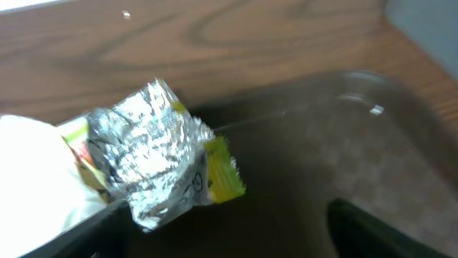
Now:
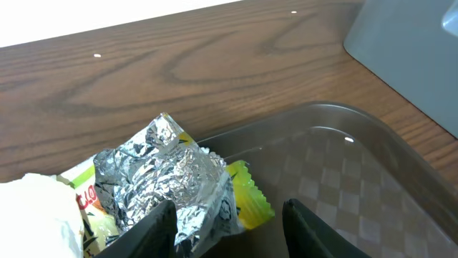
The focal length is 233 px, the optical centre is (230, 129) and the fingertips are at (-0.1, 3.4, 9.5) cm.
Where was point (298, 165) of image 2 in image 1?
[320, 133]
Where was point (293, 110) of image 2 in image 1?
[319, 78]
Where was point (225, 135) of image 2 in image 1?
[245, 99]
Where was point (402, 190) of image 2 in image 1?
[427, 166]
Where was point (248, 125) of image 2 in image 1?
[269, 91]
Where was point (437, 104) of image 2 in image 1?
out of view
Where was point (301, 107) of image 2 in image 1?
[328, 75]
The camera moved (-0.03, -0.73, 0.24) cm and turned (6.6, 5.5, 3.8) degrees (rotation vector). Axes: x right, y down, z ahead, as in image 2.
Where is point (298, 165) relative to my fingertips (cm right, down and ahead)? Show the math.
Match in image 1: (320, 133)
Lens distortion: small, but the point shifts too little to triangulate reliably
Depth ~ 16.0 cm
Right of the camera = (x - centre x) * depth / focal length = (298 - 230) * 16.0 / 233 = 4.7 cm
Down from the camera = (y - centre y) * depth / focal length = (165 - 129) * 16.0 / 233 = 2.5 cm
From the fingertips = (right, down, depth) - fingertips = (4.7, 2.5, 16.0) - (-0.1, 3.4, 9.5) = (4.8, -0.9, 6.5) cm
Would the fingertips close on that exact spot? no
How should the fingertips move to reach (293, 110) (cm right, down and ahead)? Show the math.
Match in image 1: (319, 78)
Lens distortion: small
Corrected for the turn = (319, 78) rotated by (-6.6, -5.5, -3.8) degrees = (290, 102)
Shift in y = 102 - 110 = -8 px, too small to triangulate
Depth ~ 17.9 cm
Right of the camera = (x - centre x) * depth / focal length = (293 - 230) * 17.9 / 233 = 4.8 cm
Down from the camera = (y - centre y) * depth / focal length = (110 - 129) * 17.9 / 233 = -1.5 cm
From the fingertips = (right, down, depth) - fingertips = (4.8, -1.5, 17.9) - (-0.1, 3.4, 9.5) = (4.9, -4.9, 8.4) cm
Would the fingertips close on that exact spot? no
